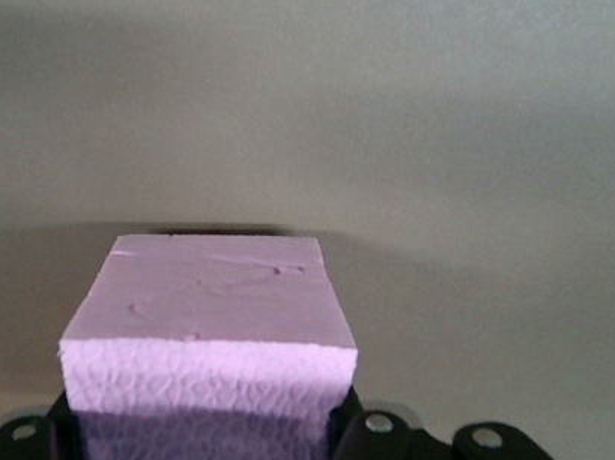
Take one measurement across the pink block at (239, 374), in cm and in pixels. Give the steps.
Physical size ≈ 5.9 cm
Edge pixels: (63, 374), (352, 374)
Size in the image = 352 - 63 = 289 px
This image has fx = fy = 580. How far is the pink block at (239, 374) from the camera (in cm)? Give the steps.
Distance from the camera = focal length * physical size / size in the image = 580 * 5.9 / 289 = 11.8 cm
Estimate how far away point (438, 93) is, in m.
0.185
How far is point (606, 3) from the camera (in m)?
0.180
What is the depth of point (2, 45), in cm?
17.6
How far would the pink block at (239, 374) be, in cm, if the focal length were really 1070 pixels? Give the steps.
Distance from the camera = focal length * physical size / size in the image = 1070 * 5.9 / 289 = 21.8 cm
